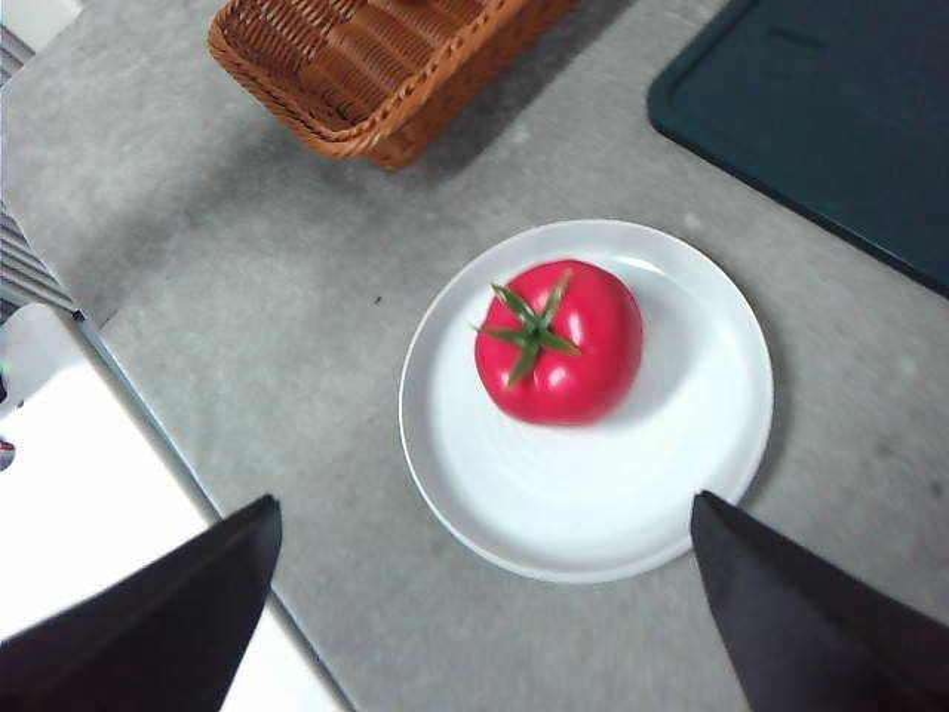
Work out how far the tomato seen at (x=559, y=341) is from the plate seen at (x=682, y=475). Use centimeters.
9 cm

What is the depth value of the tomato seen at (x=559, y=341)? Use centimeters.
29 cm

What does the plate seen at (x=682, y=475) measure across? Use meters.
0.19 m

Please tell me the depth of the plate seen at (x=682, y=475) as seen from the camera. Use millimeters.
316 mm

